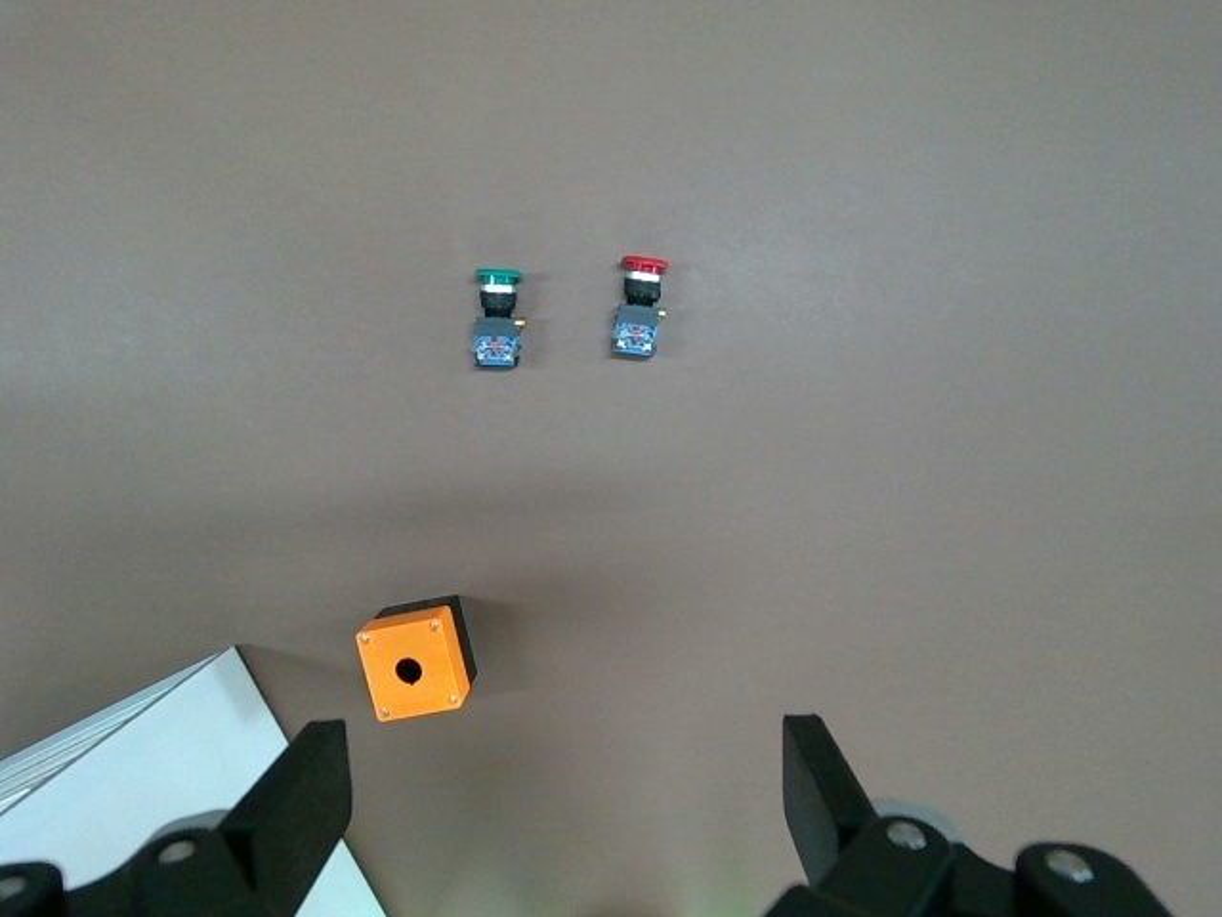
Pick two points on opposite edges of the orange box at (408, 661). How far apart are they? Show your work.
Real size ≈ 8.8 cm
Endpoints: (365, 672), (471, 646)
Size in pixels = √((471 - 365)² + (672 - 646)²) = 109 px
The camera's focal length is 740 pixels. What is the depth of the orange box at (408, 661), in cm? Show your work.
Distance = focal length · real size / size in pixels = 740 · 8.8 / 109 = 59.7 cm
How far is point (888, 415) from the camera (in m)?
0.622
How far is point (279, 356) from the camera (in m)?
0.626
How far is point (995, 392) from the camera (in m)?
0.617
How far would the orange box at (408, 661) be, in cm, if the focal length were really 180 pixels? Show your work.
Distance = focal length · real size / size in pixels = 180 · 8.8 / 109 = 14.5 cm
